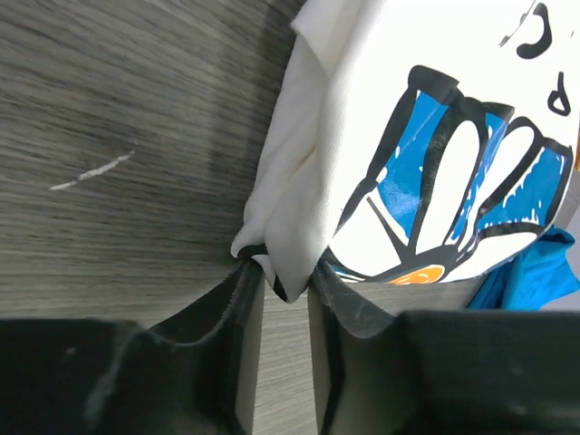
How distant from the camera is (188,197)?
0.398 feet

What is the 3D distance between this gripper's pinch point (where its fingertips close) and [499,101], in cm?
11.9

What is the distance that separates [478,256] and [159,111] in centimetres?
19.5

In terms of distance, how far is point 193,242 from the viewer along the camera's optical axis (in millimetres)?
130

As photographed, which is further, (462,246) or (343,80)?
(462,246)

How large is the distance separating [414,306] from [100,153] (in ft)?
0.845

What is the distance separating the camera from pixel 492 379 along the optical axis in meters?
0.031

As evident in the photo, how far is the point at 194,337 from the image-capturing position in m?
0.066

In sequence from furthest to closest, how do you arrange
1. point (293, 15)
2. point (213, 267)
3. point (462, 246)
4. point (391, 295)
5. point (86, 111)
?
point (391, 295) > point (462, 246) > point (213, 267) > point (293, 15) > point (86, 111)

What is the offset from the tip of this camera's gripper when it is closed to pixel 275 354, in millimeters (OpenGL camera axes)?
(-5, -55, -42)

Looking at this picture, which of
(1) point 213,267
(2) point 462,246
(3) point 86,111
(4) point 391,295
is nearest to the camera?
(3) point 86,111

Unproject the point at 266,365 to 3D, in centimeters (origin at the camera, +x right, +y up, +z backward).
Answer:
(-1.3, -7.8, -19.0)

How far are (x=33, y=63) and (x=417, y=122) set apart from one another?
114mm

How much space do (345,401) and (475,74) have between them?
130 mm

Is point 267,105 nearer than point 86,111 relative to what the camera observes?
No

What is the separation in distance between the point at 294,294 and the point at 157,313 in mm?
52

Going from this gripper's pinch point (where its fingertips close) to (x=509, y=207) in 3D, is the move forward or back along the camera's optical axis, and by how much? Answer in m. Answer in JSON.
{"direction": "forward", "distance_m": 0.059}

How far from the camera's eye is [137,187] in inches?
4.29

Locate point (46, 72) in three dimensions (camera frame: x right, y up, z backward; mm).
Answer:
(-59, 35, -84)

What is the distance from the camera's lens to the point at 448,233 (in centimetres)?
17.4

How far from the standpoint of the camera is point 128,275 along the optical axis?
11.9 centimetres

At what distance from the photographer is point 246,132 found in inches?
4.95

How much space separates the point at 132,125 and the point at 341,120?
0.060 m

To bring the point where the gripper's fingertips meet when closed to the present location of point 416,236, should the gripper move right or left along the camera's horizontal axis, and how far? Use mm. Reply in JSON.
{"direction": "right", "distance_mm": 60}

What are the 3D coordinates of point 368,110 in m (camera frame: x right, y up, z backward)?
(0.024, 0.034, -0.109)

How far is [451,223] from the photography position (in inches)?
6.75
